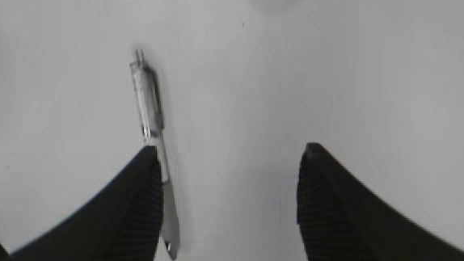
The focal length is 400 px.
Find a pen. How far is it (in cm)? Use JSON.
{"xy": [153, 137], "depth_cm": 27.4}
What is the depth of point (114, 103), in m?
0.280
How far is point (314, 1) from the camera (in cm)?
25.7
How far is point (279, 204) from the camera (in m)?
0.266
